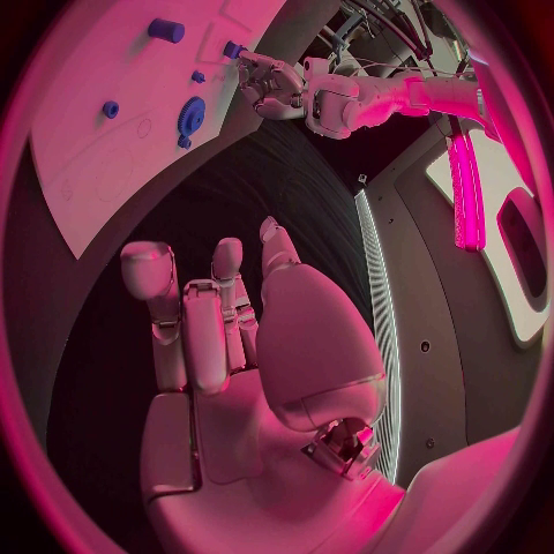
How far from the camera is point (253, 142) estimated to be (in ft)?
4.23

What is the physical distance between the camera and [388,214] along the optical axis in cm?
177.1

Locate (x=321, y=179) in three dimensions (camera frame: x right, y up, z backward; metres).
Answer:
(0.645, 1.046, -1.868)

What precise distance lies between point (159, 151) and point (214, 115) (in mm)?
158

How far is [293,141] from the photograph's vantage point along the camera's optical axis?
72.09 inches

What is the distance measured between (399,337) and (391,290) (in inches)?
17.13

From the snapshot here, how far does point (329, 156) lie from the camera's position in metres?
2.35

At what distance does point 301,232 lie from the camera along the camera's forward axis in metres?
1.23

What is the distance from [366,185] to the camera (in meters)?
2.43

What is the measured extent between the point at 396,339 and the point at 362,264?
0.84 m

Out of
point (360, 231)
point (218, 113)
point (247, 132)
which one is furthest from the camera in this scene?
point (360, 231)

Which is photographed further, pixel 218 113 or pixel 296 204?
pixel 296 204

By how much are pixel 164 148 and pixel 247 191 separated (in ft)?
2.95

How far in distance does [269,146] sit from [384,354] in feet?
6.61

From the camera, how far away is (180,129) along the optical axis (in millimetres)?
195

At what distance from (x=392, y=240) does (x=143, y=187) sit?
87.52 inches

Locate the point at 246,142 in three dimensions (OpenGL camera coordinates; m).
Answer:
(-0.247, 0.999, -1.226)

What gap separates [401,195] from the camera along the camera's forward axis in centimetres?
164.1

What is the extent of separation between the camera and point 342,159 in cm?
232.8

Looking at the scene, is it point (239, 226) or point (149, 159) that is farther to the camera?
point (239, 226)

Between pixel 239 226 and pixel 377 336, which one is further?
pixel 377 336

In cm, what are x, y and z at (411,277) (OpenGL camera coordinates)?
(142.3, -0.3, -122.9)

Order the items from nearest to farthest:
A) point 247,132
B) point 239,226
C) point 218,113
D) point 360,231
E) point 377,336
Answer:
point 218,113 → point 247,132 → point 239,226 → point 377,336 → point 360,231
